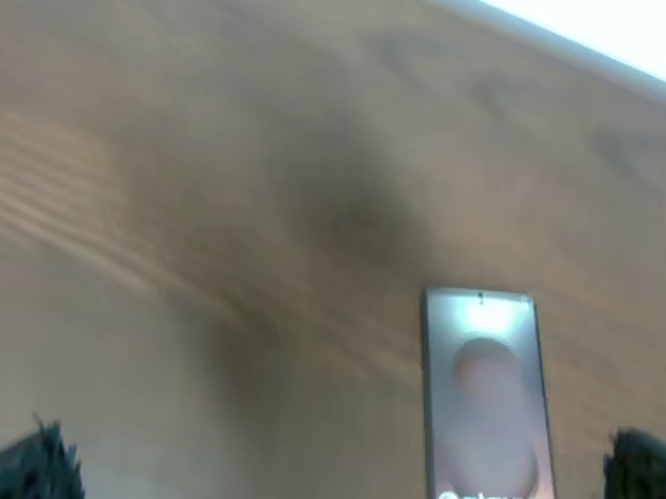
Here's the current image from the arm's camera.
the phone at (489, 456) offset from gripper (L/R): 9.5 cm right
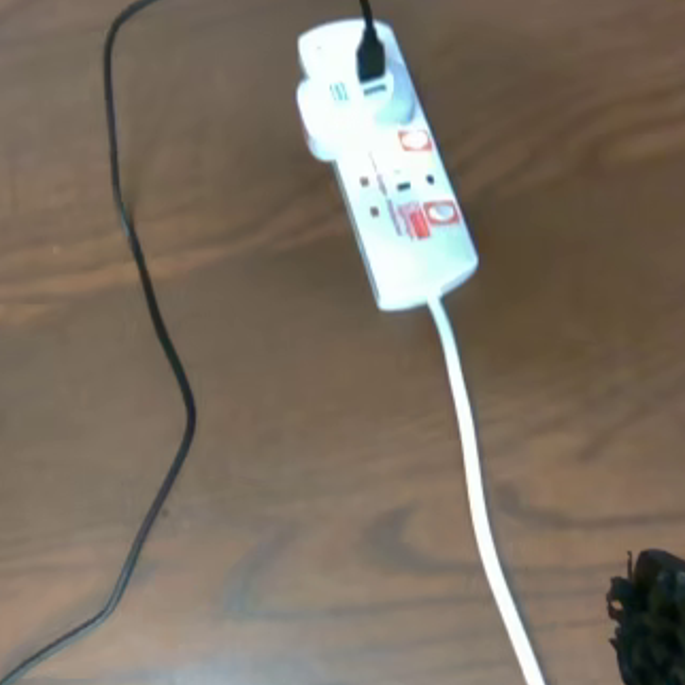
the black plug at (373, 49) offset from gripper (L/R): 6.9 cm right
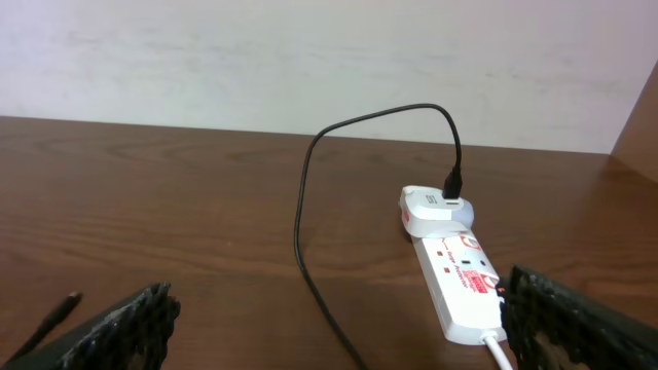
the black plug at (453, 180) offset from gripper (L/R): 12.8 cm right
